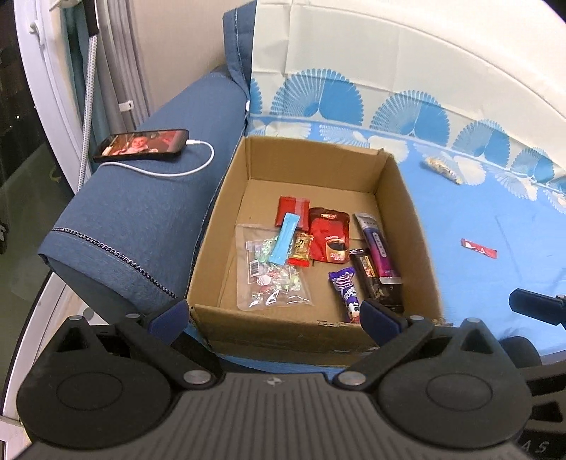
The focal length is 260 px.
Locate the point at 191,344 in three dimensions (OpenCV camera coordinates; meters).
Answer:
(-0.116, 0.147, 0.324)

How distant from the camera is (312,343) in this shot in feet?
0.90

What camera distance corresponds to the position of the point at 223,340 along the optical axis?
11.58 inches

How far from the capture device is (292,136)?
2.319 feet

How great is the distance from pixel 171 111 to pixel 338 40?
0.48m

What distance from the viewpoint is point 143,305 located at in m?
0.28

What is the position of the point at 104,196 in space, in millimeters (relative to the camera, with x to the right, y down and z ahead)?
(-235, -54, 300)

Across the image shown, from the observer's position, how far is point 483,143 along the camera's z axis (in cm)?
65.3

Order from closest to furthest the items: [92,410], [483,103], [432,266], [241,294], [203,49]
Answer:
[92,410] < [432,266] < [241,294] < [483,103] < [203,49]

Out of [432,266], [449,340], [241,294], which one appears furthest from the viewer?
[241,294]

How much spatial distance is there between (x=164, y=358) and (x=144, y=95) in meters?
1.13

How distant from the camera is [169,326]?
0.369 ft

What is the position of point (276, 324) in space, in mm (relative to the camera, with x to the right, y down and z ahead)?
(-1, 86, 249)

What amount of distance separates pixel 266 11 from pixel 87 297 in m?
0.78

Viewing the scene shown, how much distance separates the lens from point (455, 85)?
1.854ft

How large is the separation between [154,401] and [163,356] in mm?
21

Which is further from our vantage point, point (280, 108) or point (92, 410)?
point (280, 108)

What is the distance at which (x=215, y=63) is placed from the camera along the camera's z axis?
803mm

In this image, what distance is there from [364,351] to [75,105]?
106.9 centimetres

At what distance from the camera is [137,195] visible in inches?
12.48

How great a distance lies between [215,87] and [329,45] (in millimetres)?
335

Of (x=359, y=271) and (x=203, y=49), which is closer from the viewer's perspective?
(x=359, y=271)

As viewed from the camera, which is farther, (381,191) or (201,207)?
(381,191)
